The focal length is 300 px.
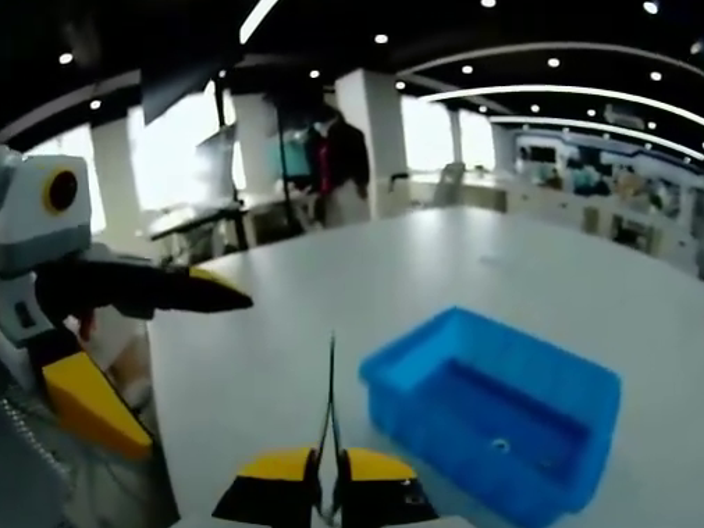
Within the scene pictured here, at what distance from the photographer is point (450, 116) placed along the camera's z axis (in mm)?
4725

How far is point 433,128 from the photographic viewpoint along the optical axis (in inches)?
181.82

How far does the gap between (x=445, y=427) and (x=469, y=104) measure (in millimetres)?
6061

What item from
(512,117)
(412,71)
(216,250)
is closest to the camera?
(216,250)

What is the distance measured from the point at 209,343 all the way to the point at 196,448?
163 millimetres

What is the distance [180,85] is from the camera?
0.680 metres

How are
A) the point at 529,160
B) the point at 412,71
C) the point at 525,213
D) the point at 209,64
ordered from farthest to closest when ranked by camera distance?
1. the point at 529,160
2. the point at 412,71
3. the point at 525,213
4. the point at 209,64

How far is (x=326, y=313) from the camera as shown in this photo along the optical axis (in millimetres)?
373

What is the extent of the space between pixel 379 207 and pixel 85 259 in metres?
3.616

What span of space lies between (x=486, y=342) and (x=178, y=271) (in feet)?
0.788

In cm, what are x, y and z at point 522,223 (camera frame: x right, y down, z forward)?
(57.4, -15.5, 87.5)

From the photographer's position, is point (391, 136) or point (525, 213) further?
point (391, 136)

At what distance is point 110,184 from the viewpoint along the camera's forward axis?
9.180 feet

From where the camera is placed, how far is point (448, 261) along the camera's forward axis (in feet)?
1.756

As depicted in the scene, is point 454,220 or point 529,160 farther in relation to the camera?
point 529,160

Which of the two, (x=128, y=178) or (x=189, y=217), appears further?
(x=128, y=178)

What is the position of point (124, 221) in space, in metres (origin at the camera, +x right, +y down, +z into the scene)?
(-2.922, -0.672, 3.005)

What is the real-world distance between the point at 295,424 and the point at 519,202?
2.657 metres

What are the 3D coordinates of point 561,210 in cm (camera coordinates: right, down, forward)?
(170.4, -49.5, 194.4)

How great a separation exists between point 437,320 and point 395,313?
0.124 meters

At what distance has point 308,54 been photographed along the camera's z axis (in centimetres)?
300.3

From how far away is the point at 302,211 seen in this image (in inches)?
93.95

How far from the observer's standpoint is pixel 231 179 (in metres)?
0.735
